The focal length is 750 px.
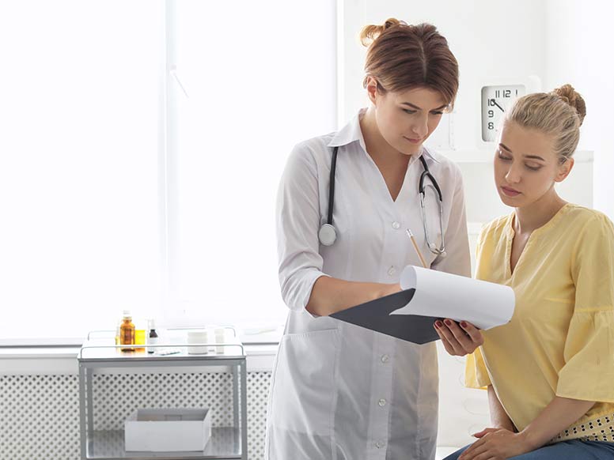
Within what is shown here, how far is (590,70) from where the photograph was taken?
2.37 metres

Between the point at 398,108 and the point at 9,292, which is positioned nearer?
the point at 398,108

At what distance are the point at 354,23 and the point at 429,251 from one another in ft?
5.44

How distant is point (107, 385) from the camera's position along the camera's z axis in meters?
2.93

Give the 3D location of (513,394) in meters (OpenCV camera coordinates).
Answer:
(0.39, 0.31, 1.43)

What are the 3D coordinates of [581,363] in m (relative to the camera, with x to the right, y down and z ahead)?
(0.48, 0.24, 1.31)

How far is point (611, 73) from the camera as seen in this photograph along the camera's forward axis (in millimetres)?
2174

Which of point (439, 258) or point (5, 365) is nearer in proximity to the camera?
point (439, 258)

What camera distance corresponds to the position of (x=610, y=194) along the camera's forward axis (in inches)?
86.7

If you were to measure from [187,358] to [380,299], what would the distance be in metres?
1.61

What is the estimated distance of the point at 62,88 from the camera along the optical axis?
10.3ft

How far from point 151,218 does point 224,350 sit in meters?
0.75

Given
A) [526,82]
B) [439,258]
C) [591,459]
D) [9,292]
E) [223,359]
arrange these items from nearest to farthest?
[591,459]
[439,258]
[526,82]
[223,359]
[9,292]

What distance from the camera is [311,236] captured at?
4.85ft

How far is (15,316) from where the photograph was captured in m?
3.14

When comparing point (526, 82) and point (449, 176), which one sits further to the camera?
point (526, 82)

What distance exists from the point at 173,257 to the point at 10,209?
27.3 inches

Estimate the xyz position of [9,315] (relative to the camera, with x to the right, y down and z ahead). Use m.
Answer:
(-1.22, 0.35, 3.13)

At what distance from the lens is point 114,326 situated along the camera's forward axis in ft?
10.2

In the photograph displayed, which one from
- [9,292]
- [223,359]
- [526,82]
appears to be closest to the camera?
[526,82]

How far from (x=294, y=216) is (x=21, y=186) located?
204 cm

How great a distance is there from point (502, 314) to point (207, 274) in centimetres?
214

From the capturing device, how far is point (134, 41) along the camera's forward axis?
3.16 meters
